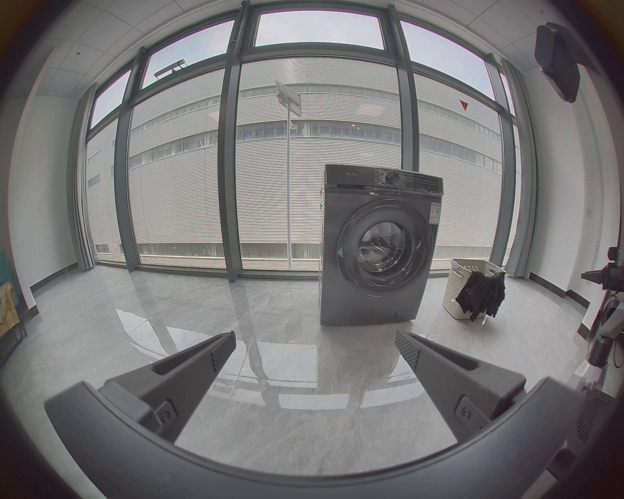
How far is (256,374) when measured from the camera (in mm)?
606

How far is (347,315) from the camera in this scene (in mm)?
876

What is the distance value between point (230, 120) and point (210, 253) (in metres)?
1.207

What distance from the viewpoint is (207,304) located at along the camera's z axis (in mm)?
1064

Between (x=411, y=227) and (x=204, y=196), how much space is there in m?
1.613

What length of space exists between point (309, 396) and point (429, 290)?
4.188ft

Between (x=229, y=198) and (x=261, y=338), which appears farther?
(x=229, y=198)

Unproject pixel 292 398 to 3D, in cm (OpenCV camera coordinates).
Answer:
(-7.4, 57.1, 51.1)

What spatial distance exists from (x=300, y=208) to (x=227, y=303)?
0.929 meters

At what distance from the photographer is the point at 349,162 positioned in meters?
1.255

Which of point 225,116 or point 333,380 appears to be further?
point 225,116

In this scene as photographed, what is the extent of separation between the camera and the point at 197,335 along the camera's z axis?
773mm

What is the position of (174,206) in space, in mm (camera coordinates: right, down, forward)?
(-1349, -420, 1355)

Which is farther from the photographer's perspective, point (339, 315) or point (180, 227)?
point (180, 227)

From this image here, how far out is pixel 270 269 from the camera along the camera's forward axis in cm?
154.2

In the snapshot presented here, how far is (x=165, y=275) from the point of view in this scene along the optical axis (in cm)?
143.8

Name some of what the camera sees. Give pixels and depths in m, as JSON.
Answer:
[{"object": "basket", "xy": [459, 284], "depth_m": 0.847}, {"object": "machine", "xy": [377, 244], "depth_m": 0.801}]

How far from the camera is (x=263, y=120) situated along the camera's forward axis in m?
1.160
